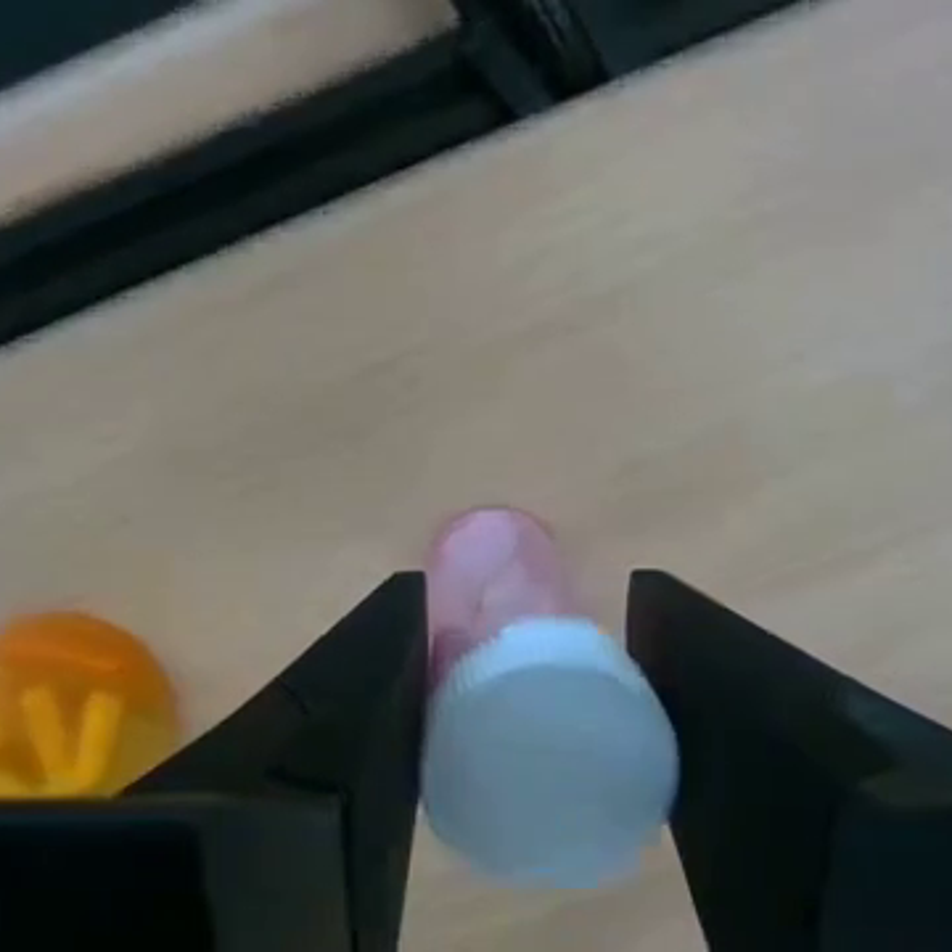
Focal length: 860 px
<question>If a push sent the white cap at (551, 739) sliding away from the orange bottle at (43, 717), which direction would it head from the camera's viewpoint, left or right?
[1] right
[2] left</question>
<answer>[1]</answer>
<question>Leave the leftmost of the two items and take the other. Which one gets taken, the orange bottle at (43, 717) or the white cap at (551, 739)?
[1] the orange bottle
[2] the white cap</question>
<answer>[2]</answer>
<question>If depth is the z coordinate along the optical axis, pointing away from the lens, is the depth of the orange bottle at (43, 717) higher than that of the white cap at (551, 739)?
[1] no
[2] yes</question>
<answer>[2]</answer>
